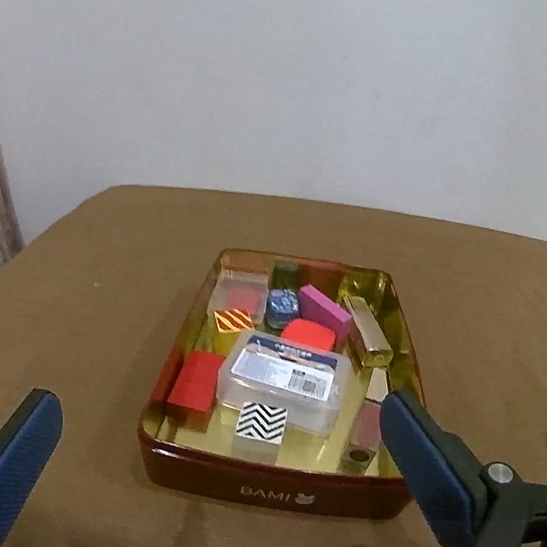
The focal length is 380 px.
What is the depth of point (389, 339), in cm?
31.7
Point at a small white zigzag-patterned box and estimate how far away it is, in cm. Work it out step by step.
Position in the image: (259, 433)
Endpoints: (235, 427), (283, 438)
Size in the image = √((283 - 235)² + (438 - 427)²) = 49 px
Real size ≈ 3.0 cm
Depth = focal length × real size / size in the image = 380 × 3.0 / 49 = 23.3 cm
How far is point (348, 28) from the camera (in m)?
0.493
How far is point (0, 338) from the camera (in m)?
0.333
